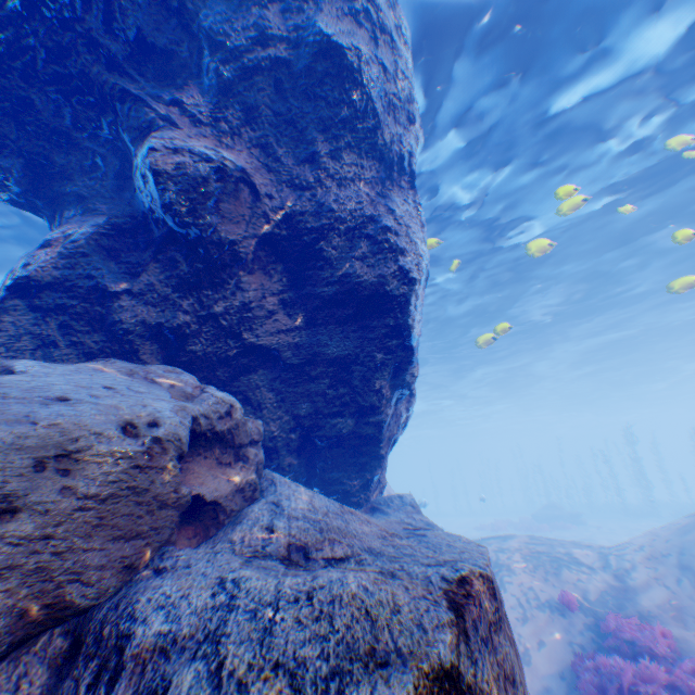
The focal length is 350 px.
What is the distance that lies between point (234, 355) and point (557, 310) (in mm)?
20637

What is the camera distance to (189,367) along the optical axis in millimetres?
4863

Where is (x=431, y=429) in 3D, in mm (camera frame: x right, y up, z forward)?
(14342, -13972, 59219)

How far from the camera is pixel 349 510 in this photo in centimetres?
457

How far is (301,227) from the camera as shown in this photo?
5184 mm

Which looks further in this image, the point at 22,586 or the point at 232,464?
the point at 232,464

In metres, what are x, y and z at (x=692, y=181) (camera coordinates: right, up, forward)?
(11.74, 5.64, 11.84)

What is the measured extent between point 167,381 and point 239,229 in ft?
7.06

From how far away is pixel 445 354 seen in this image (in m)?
25.7

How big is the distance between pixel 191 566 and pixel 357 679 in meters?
1.57

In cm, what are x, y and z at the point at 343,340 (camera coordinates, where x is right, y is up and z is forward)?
(-6, 11, 562)

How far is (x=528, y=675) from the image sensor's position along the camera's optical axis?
663cm

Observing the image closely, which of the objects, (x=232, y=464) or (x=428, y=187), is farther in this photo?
(x=428, y=187)

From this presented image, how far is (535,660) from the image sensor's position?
22.4 ft

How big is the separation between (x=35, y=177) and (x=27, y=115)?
30.1 inches

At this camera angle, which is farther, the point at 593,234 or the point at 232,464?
the point at 593,234

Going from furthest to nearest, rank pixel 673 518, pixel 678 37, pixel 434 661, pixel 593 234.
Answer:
1. pixel 593 234
2. pixel 673 518
3. pixel 678 37
4. pixel 434 661

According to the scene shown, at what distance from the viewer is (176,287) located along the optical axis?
14.9 feet

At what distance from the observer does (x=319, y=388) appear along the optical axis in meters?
5.72

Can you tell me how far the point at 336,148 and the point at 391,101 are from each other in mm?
1279

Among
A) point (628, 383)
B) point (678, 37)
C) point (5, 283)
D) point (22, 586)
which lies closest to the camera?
point (22, 586)

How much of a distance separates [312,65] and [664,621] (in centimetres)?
1206

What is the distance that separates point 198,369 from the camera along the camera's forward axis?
4.95m
